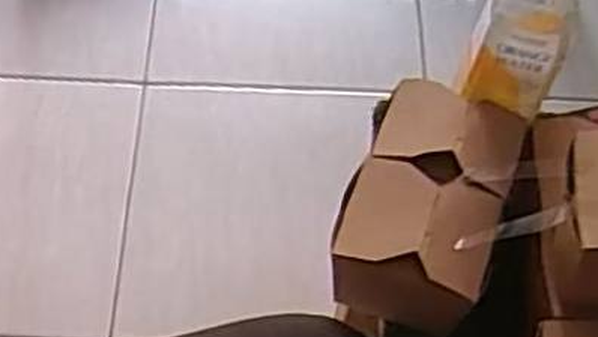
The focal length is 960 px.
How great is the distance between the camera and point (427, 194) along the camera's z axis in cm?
63.5

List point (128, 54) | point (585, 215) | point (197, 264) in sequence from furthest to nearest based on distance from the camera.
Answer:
point (128, 54) > point (197, 264) > point (585, 215)

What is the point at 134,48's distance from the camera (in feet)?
4.671

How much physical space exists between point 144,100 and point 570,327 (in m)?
0.900

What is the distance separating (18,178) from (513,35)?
2.806 ft

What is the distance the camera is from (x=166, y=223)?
1.294 meters

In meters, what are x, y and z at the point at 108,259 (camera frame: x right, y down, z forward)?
(-0.253, 0.121, 1.271)

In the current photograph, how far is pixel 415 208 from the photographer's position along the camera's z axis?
627 mm

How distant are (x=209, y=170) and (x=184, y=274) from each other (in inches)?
6.26

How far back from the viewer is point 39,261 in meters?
1.267

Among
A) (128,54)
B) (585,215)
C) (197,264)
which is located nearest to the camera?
(585,215)

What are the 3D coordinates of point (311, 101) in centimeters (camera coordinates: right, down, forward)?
(1.8, -9.6, 138.1)

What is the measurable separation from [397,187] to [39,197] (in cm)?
79.2

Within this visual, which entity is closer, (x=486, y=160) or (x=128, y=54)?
(x=486, y=160)

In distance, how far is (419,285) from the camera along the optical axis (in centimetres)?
61.8

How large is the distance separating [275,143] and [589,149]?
80.4cm

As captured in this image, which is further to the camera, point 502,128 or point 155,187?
point 155,187

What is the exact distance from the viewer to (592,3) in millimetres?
1619

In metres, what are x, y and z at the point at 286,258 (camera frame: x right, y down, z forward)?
(-0.017, 0.116, 1.248)

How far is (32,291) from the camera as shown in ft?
4.095

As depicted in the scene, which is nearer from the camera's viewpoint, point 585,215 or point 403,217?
point 585,215

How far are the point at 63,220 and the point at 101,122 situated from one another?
161 millimetres

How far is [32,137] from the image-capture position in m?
1.356
